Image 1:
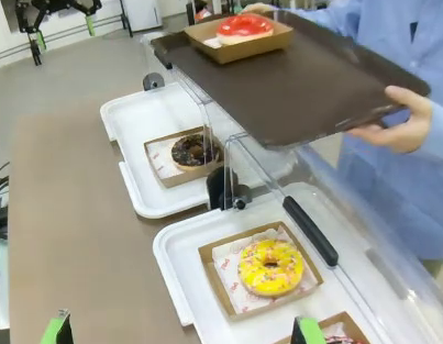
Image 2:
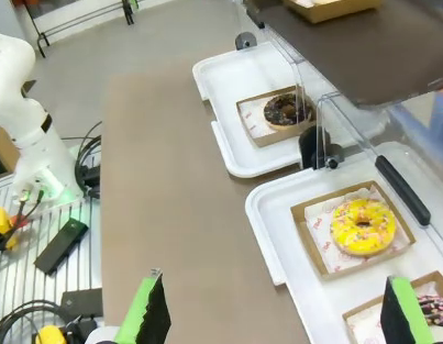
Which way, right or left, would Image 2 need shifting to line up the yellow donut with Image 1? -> left
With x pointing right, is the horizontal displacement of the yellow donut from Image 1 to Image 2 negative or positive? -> positive
